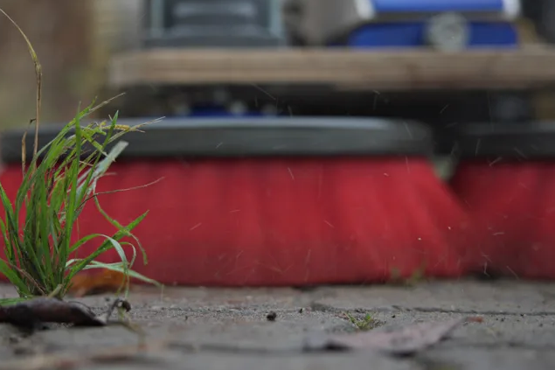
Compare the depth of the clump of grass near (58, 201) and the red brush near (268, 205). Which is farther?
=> The red brush.
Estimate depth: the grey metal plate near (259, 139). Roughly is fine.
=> 722 mm.
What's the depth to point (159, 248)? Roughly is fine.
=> 714 mm.
